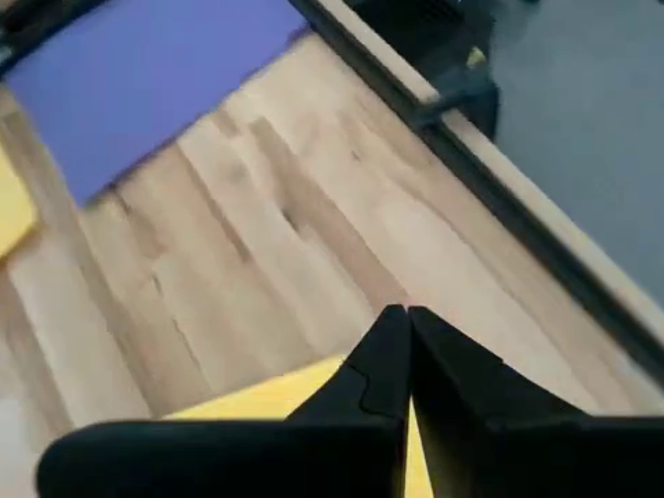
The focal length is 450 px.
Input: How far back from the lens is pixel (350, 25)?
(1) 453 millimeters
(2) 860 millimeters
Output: 1
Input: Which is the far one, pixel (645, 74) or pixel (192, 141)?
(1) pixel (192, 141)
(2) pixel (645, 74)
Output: 2
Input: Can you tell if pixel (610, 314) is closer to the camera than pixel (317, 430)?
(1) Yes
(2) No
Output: 2
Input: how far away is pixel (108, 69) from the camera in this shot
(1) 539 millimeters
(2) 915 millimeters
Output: 1
